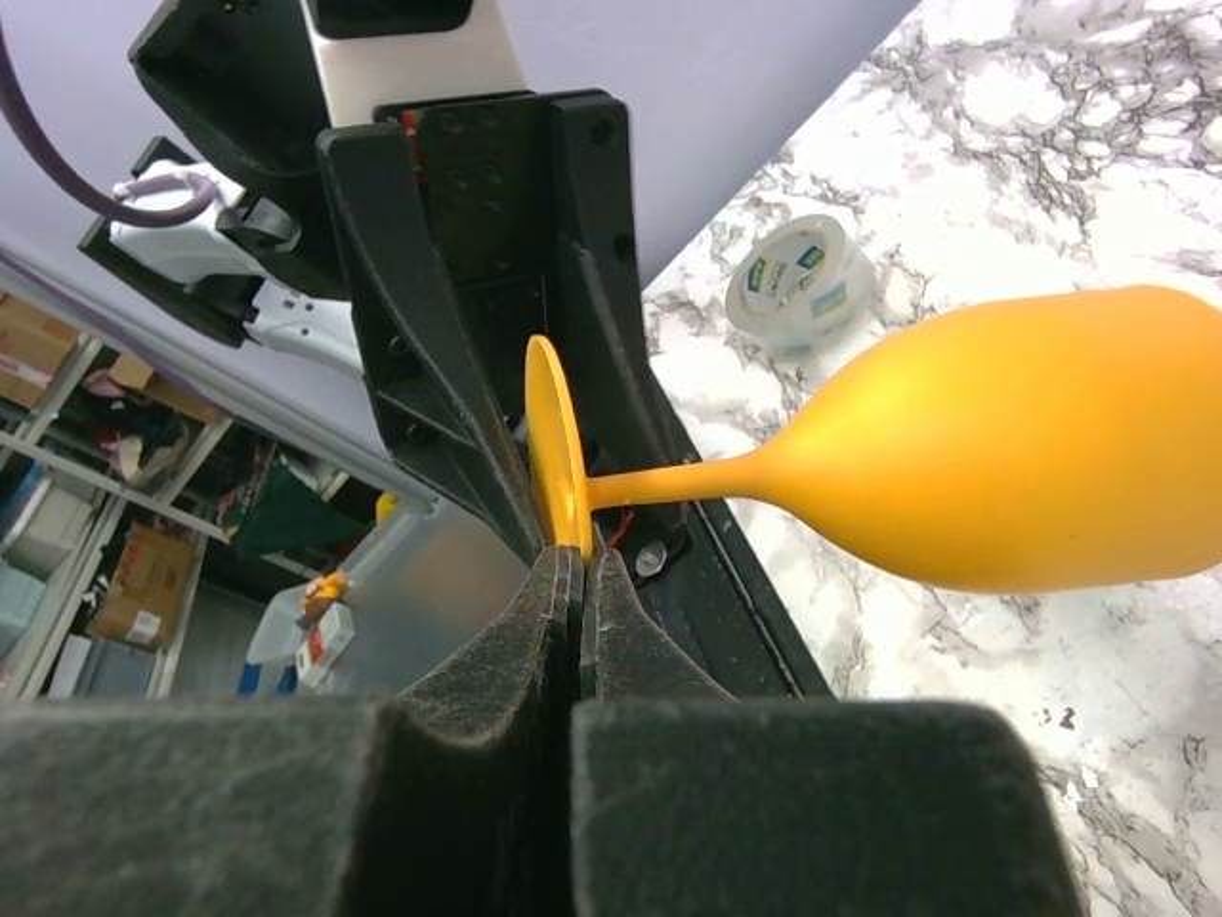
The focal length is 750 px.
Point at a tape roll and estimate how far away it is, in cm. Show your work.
Pixel: (829, 281)
Opposite edges: (751, 337), (851, 237)
Size in the image = sqrt((851 - 751)^2 + (337 - 237)^2) = 141 px
True size: about 10.1 cm
Distance from the camera = focal length * true size / size in the image = 750 * 10.1 / 141 = 53.7 cm
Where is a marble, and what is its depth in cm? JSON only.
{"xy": [1024, 148], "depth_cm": 52.3}
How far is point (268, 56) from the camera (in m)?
0.235
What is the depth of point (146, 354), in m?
0.725
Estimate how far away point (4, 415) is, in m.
2.100
